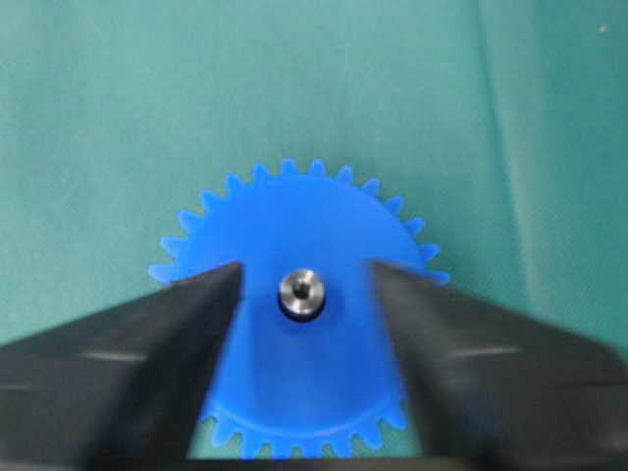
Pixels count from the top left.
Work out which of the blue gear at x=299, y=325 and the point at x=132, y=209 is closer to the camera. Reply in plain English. The blue gear at x=299, y=325.
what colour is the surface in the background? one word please green
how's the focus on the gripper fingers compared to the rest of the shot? fingers are blurry
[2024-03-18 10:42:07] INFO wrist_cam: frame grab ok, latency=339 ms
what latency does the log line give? the log gives a latency of 339 ms.
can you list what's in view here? there's a blue toothed gear with a small metal piece at its centre, a green surface, and two dark blurry gripper fingers.
